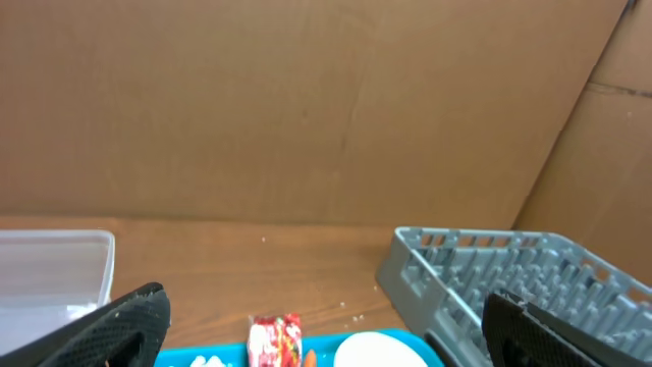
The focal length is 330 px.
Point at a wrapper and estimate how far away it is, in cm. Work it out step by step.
Location: (276, 338)
Endpoints: (248, 340), (301, 340)
Size in pixels = 301 - 248 = 53 px
Real size ≈ 6.5 cm
Depth = focal length · real size / size in pixels = 330 · 6.5 / 53 = 40.5 cm
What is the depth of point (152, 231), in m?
0.596
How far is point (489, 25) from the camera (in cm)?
70.8
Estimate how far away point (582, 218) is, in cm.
88.7
